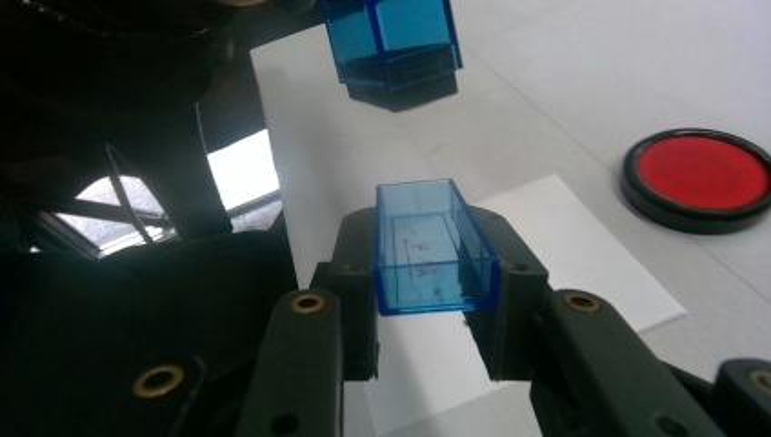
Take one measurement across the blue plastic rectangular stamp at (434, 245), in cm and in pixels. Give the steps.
Actual span ≈ 2.5 cm
Edges: (377, 249), (490, 243)
Apparent span = sqrt((490 - 377)^2 + (249 - 243)^2) = 113 px
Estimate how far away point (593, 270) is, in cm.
19.7
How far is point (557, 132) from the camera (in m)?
0.267
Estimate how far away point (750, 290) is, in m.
0.174
